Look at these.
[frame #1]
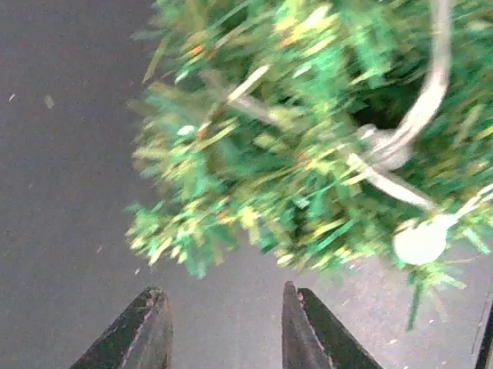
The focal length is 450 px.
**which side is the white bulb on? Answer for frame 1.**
Right

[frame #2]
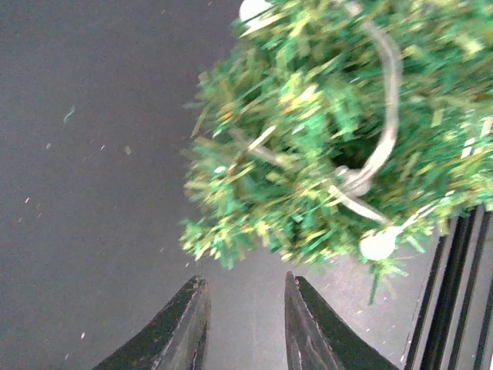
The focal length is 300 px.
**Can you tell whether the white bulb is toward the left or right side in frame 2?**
Right

